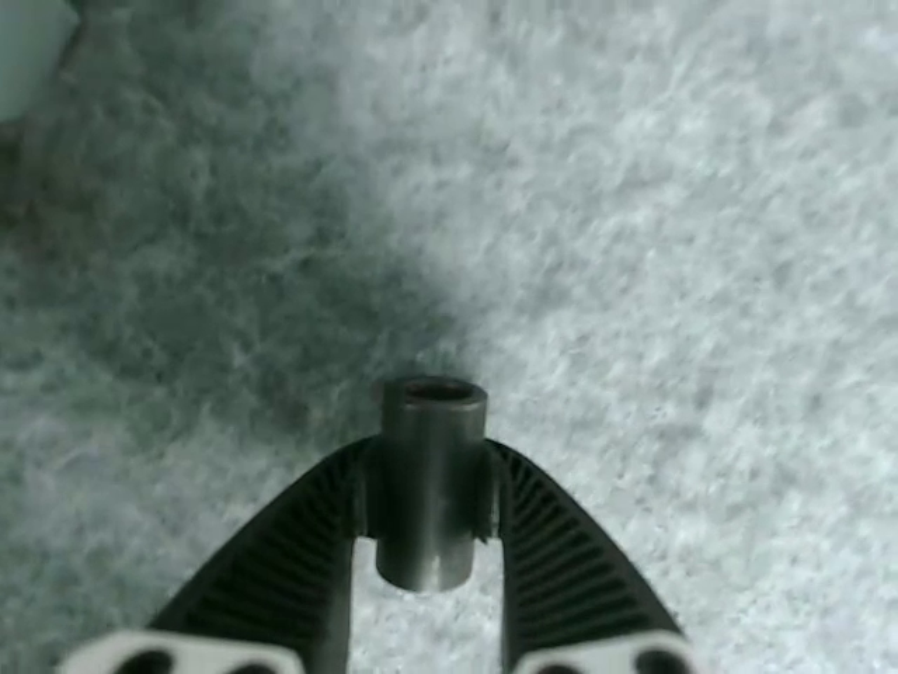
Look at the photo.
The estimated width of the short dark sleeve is 0.022 m.
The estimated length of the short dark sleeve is 0.036 m.
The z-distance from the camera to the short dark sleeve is 0.104 m.
